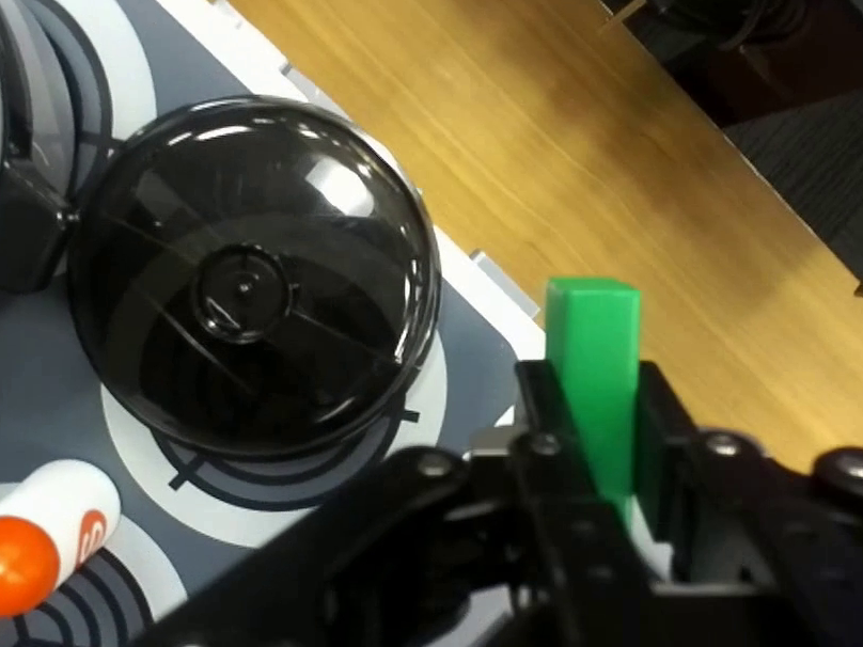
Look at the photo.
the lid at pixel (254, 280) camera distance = 24cm.
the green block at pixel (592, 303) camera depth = 17cm.
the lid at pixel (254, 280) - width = 12cm.
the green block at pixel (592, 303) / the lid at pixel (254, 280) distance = 11cm.
